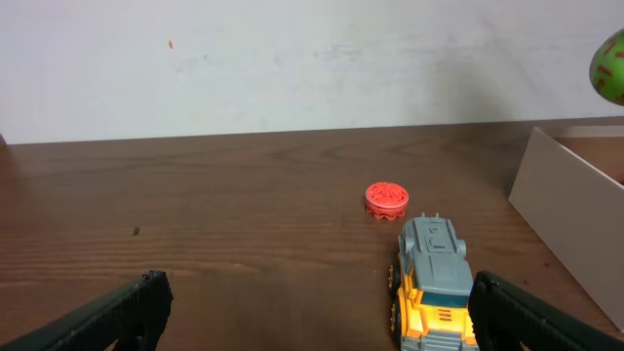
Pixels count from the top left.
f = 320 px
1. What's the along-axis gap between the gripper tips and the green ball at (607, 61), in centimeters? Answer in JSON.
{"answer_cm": 18.5}
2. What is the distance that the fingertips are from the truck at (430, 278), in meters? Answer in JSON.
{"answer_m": 0.157}
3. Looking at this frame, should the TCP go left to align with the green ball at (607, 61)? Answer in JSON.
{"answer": false}
